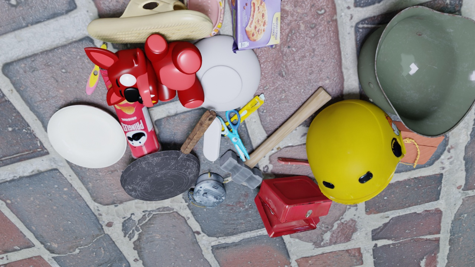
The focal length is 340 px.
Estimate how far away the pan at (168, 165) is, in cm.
82.0
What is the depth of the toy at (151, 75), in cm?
65.1
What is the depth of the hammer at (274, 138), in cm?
84.6
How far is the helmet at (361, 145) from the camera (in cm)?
74.4
